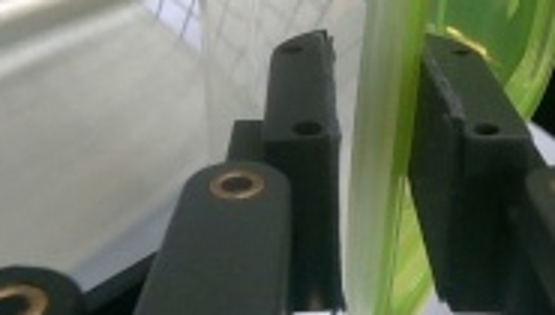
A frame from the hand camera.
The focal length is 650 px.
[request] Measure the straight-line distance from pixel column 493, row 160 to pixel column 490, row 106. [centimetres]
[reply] 1.0 cm.
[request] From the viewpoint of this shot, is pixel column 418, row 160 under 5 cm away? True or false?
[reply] False.
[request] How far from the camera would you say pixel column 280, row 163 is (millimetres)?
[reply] 85 mm.
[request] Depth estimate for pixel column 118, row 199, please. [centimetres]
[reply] 38.6 cm.
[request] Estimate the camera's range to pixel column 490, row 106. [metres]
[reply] 0.088 m.
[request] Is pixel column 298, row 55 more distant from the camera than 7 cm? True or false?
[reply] True.
